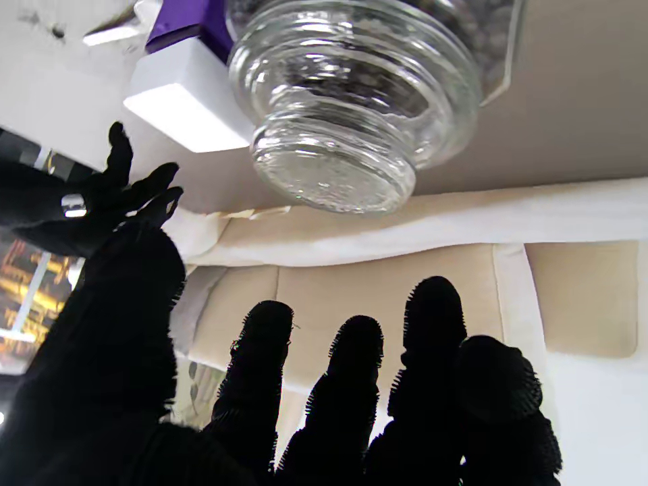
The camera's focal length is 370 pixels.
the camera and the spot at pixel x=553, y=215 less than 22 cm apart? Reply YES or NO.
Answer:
NO
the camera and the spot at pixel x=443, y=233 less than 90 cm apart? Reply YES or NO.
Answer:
YES
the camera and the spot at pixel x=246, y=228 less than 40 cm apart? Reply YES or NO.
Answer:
NO
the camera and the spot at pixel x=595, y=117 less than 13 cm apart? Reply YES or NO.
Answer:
NO
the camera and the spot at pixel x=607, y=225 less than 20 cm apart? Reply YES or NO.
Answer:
NO
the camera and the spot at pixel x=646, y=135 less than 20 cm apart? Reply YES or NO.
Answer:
NO
